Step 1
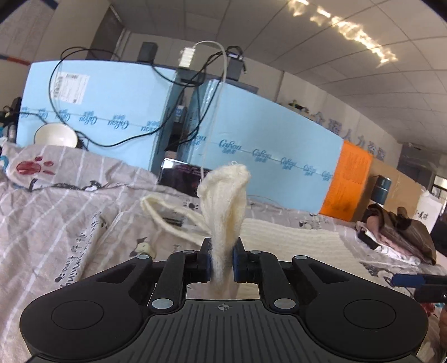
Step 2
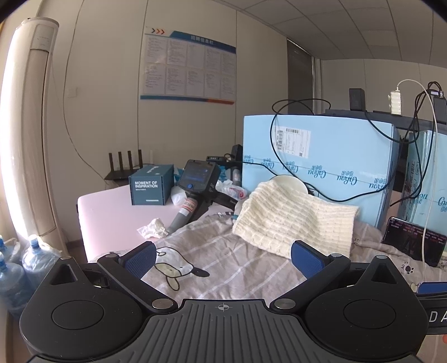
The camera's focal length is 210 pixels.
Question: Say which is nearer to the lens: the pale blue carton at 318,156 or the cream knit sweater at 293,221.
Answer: the cream knit sweater

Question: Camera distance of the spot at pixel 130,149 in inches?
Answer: about 65.3 inches

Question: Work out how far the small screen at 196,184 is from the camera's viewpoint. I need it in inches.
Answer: about 17.7 inches

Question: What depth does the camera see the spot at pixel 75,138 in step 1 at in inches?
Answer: about 14.7 inches

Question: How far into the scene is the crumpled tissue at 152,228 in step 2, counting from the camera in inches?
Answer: about 17.1 inches

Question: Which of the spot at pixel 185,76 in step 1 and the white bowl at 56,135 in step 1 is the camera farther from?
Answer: the spot at pixel 185,76 in step 1

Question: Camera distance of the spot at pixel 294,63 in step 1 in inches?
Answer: about 125.2 inches

